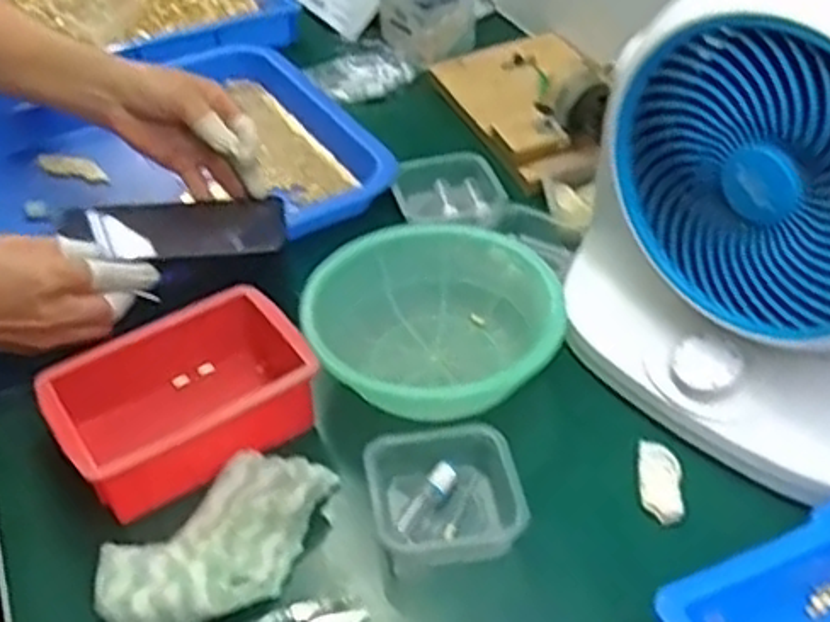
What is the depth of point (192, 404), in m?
0.574
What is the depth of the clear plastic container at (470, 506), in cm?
55.6
